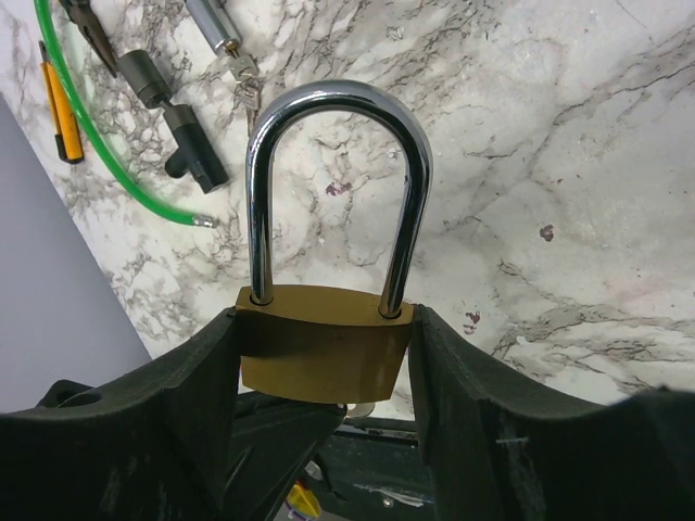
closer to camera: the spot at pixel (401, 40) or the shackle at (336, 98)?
The shackle at (336, 98).

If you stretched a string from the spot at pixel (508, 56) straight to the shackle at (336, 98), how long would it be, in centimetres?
15.3 cm.

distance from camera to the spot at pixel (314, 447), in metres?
0.173 m.

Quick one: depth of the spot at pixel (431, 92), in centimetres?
24.2 cm.

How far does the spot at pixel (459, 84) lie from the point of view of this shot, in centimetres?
23.0 cm.

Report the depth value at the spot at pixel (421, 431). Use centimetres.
12.8 cm.

